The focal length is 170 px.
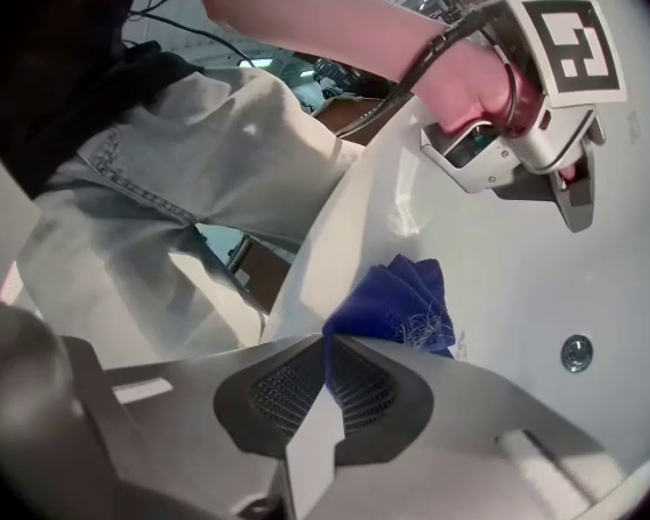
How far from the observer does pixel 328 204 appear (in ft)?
0.53

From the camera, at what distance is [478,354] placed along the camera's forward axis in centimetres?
15.7

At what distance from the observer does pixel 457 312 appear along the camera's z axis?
0.17 m

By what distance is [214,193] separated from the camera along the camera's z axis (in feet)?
0.51

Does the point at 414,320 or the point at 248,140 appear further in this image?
the point at 248,140

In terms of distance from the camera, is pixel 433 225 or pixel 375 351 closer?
pixel 375 351

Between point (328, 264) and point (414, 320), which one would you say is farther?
point (328, 264)

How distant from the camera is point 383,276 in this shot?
0.12 m

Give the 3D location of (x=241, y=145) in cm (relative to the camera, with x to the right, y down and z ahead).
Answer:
(-8.5, -11.2, 14.5)

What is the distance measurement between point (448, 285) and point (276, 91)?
28.4 cm

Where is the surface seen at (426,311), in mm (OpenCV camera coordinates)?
(69, 36, 108)

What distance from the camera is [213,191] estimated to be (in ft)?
0.51

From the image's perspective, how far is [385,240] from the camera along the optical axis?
16.1cm

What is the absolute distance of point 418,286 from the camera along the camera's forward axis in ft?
0.38

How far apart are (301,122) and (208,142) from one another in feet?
0.33

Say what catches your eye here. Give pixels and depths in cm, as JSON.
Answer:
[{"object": "blue cloth", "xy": [402, 301], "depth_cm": 10.9}]

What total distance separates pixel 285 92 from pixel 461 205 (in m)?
0.24

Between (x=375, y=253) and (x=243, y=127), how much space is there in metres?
0.18
